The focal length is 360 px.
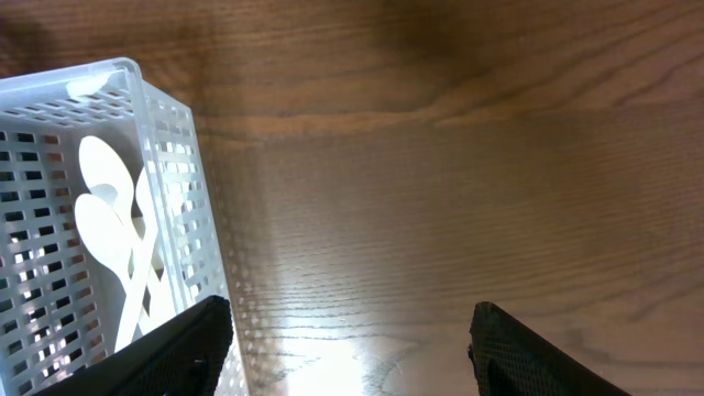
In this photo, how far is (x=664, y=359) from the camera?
11.72 inches

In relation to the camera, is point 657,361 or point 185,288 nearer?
point 185,288

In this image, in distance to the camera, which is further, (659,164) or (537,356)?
(659,164)

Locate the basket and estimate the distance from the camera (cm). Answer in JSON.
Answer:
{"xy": [165, 165], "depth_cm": 21.4}

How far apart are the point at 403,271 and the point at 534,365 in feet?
0.757

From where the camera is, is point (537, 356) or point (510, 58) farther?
point (510, 58)

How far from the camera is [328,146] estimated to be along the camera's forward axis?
28.6cm

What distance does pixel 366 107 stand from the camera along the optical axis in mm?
283

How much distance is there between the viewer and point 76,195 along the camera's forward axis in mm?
284

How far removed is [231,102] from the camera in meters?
0.283

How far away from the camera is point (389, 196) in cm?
28.8

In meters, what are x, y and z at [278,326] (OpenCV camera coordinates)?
(-0.058, 0.108, 0.298)

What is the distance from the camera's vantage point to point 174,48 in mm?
280

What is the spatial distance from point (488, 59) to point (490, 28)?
0.96 inches

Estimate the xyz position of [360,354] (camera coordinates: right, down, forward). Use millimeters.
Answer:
(10, 133, 299)

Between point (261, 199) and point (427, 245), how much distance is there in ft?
0.460

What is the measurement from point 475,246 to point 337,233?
0.114 metres

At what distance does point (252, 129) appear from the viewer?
285 millimetres
